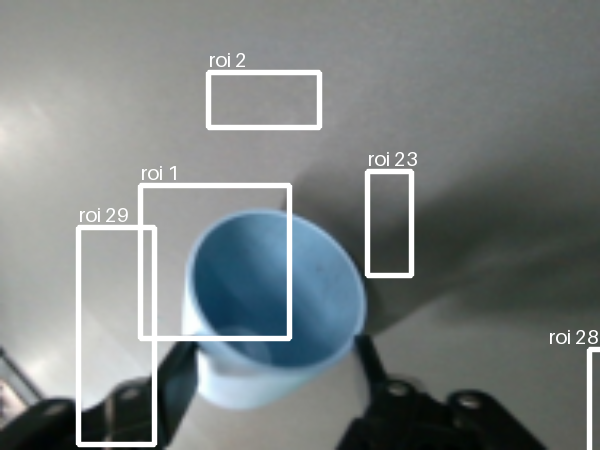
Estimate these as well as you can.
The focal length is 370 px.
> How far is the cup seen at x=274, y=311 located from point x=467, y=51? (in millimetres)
144 mm
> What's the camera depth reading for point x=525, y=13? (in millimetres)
105 mm
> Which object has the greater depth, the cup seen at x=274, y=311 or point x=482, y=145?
The cup seen at x=274, y=311
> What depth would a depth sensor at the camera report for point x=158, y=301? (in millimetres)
328 mm
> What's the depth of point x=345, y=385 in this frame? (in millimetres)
235 mm
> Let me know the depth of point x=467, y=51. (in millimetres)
117 mm
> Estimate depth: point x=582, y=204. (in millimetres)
119 mm
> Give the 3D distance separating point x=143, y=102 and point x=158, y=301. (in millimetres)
182 mm
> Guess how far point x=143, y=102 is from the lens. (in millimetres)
214 mm
